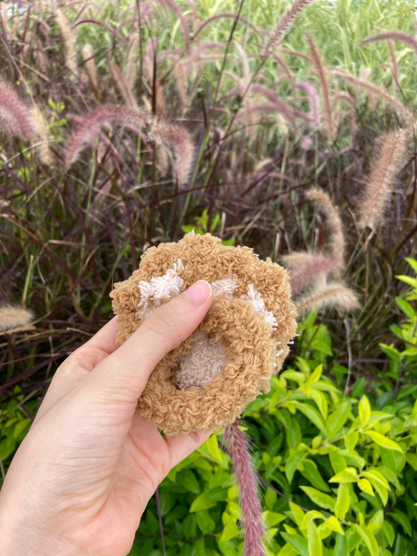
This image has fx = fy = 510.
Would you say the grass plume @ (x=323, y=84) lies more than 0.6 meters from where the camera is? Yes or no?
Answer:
yes
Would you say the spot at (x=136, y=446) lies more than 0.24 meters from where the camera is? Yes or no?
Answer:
yes
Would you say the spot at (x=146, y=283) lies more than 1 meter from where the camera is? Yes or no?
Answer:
no
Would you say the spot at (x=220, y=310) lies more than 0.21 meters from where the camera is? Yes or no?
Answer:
yes
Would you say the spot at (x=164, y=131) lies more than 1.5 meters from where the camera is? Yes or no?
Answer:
no
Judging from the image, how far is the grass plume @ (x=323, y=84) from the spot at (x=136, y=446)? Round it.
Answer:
64 centimeters
